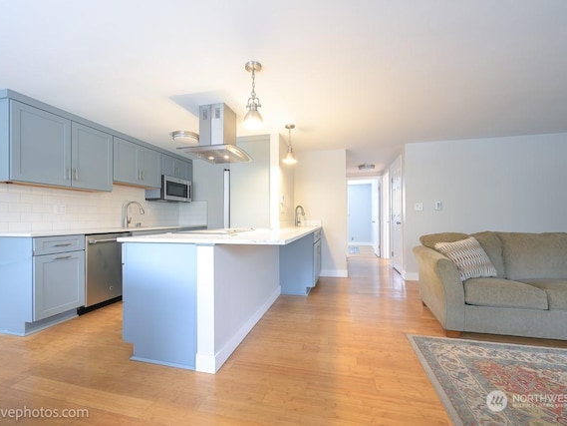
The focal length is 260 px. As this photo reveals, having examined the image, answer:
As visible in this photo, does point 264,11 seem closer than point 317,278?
Yes

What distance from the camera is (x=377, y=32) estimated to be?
1.61m

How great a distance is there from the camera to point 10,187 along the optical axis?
2.42m

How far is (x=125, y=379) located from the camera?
5.19 ft

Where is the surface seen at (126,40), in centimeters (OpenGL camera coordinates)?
(-99, 108, -161)

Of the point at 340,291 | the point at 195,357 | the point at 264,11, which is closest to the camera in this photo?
the point at 264,11

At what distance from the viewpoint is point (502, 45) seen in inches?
69.8

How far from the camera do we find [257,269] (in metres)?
2.58

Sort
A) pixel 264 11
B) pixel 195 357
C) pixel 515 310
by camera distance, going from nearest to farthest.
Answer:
pixel 264 11
pixel 195 357
pixel 515 310

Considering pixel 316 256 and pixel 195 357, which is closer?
pixel 195 357

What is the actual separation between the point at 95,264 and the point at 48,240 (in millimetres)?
534

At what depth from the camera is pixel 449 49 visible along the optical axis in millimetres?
1799

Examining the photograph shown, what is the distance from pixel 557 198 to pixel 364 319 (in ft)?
11.3

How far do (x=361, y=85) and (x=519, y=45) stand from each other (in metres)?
0.99

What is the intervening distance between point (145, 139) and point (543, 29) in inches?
158

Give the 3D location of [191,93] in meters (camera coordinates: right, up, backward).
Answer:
(-0.83, 1.07, -2.33)

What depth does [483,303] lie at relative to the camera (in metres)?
2.19

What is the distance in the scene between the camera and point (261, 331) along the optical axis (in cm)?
228

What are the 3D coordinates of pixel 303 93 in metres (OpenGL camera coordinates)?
(0.17, 1.07, -2.38)

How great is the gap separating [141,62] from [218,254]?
58.5 inches

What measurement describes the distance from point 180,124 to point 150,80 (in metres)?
0.98

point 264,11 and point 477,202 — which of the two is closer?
point 264,11

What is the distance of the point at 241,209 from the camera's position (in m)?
3.67
